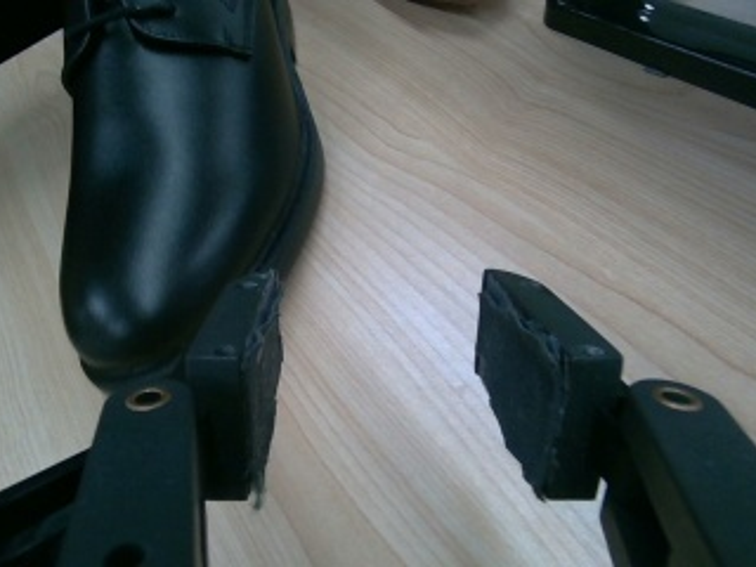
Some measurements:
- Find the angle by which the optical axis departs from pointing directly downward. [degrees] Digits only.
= 34
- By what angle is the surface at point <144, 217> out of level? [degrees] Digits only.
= 19
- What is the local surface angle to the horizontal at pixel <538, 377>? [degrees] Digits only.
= 73
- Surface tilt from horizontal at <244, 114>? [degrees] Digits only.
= 38
